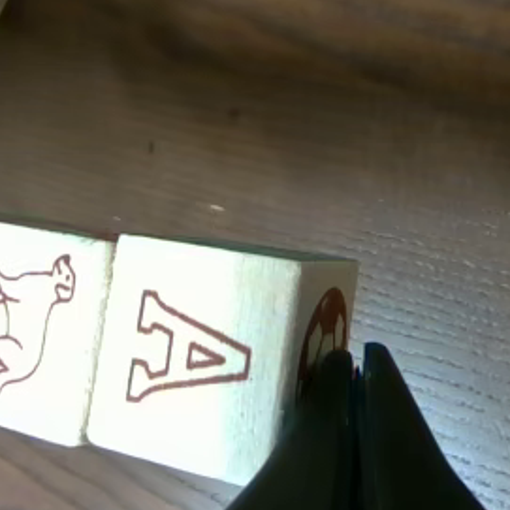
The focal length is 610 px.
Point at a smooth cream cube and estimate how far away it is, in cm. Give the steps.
Position in the image: (226, 317)
Endpoints: (203, 474), (239, 247)
Size in the image = sqrt((239 - 203)^2 + (474 - 247)^2) = 230 px
True size ≈ 2.9 cm
Depth = focal length * true size / size in the image = 610 * 2.9 / 230 = 7.7 cm
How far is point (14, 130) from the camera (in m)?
0.261
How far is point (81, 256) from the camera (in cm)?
8.7
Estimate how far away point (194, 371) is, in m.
0.079
